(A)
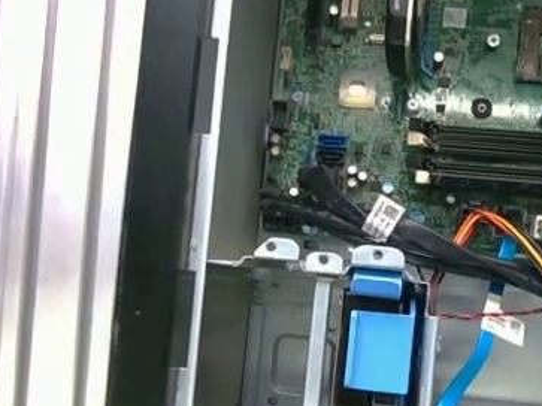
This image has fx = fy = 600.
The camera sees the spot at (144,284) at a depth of 19 centimeters.
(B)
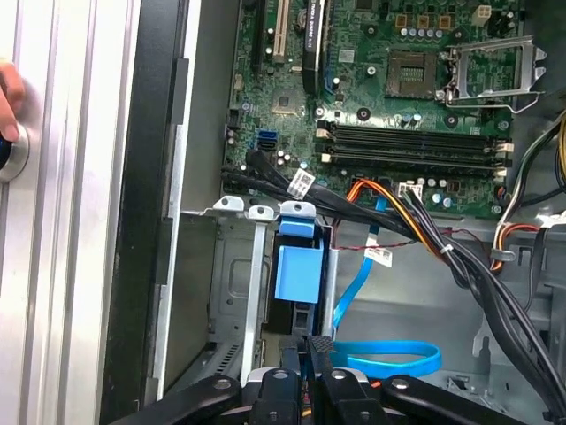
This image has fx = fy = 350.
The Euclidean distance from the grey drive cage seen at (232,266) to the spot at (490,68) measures 29 centimeters.
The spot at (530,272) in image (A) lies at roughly 27 centimeters from the camera.
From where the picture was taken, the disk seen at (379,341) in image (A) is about 19 centimeters away.
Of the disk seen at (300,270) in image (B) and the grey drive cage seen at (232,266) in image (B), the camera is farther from the grey drive cage.
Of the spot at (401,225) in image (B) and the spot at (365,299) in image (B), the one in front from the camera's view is the spot at (401,225) in image (B).
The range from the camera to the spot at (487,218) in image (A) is 29 centimeters.
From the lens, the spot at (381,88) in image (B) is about 31 centimeters away.
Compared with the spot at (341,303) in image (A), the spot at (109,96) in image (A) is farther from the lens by 20 centimeters.
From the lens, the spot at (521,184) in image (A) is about 30 centimeters away.
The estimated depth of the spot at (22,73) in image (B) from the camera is 36 centimeters.
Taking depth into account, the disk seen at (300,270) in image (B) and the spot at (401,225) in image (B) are 12 centimeters apart.
